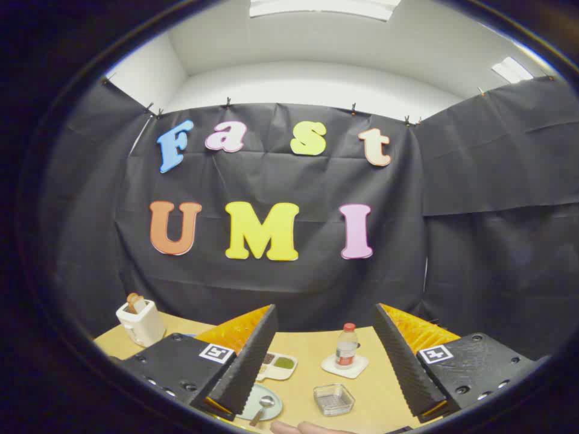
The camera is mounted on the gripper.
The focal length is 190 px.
(1) What is the distance between the bottle near (347, 346) and the spot at pixel (358, 116), measured point to point (millimeters)?
Solution: ~1322 mm
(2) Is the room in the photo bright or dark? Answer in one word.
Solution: Bright
(3) Range to the spot at pixel (358, 116) (millimeters)?
Solution: ~1008 mm
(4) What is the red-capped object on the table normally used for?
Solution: It is normally used for holding a drink.
(5) How far does the camera sit from the spot at pixel (357, 210) (millimeters)?
Solution: ~896 mm
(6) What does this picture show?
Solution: A wide-angle view past two black and orange gripper jaws shows a wooden table with a few small items on it, in front of a black curtain with colourful letters.
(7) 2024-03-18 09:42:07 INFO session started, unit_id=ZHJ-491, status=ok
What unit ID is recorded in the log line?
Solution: The unit ID in the log line is ZHJ-491.
(8) Which is further off, the spot at pixel (450, 197) or the bottle near (347, 346)?
Solution: the spot at pixel (450, 197)
